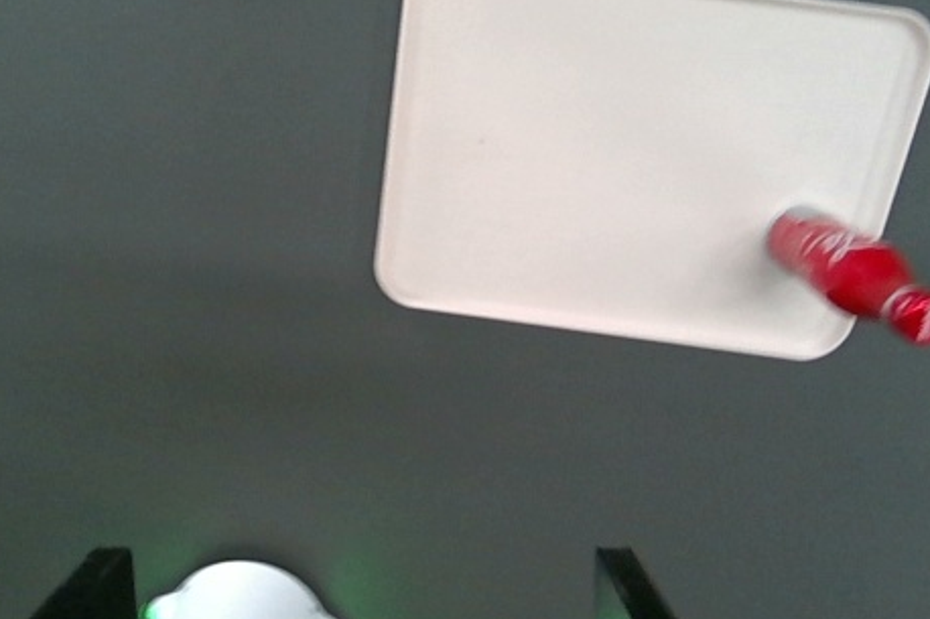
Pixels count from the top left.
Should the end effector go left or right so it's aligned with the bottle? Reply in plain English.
I'd say right.
